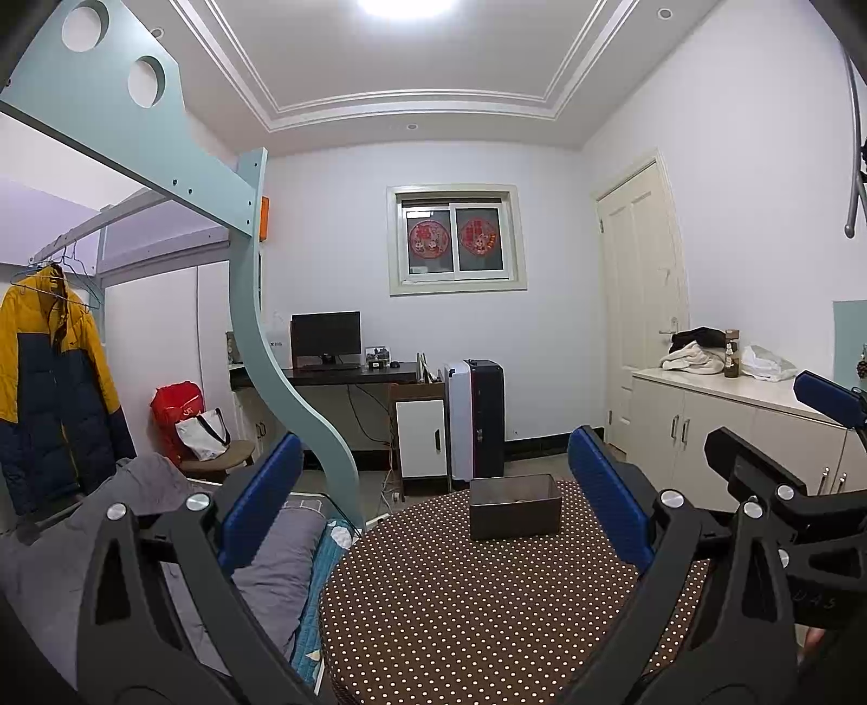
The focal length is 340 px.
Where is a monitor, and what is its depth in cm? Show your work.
Location: (323, 336)
Edge pixels: (324, 313), (327, 359)
Apparent size = √((327 - 324)² + (359 - 313)²) = 46 px
Real size ≈ 31.8 cm
Distance from the camera = focal length × real size / apparent size = 340 × 31.8 / 46 = 235.0 cm
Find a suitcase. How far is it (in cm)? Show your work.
Location: (474, 383)
Edge pixels: (448, 422), (504, 418)
Apparent size = √((504 - 448)² + (422 - 418)²) = 56 px
Real size ≈ 32.5 cm
Distance from the camera = focal length × real size / apparent size = 340 × 32.5 / 56 = 197.3 cm
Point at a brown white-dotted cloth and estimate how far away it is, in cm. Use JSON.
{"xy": [428, 615], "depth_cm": 28.3}
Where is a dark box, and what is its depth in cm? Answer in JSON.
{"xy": [522, 505], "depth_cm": 43.1}
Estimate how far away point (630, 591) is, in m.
0.260
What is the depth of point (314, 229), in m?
2.338
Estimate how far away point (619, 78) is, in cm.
142.5
